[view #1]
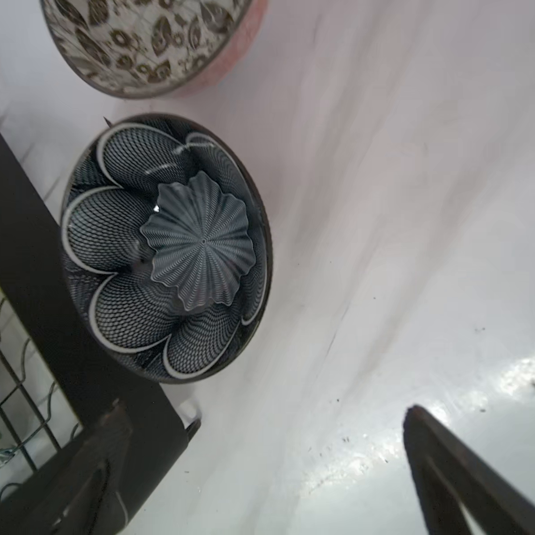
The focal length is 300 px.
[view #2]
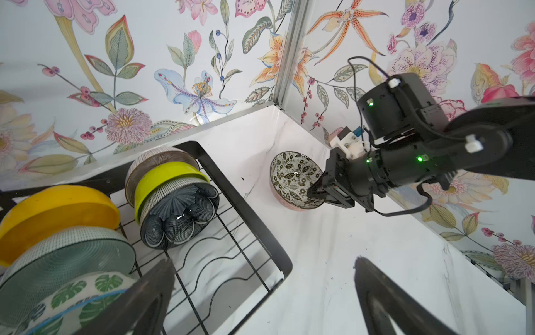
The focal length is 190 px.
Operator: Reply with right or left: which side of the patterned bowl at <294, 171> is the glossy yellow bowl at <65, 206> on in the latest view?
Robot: left
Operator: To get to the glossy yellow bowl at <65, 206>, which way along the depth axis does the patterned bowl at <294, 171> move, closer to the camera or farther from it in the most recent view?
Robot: closer
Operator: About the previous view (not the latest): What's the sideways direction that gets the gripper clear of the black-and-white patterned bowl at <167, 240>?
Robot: right
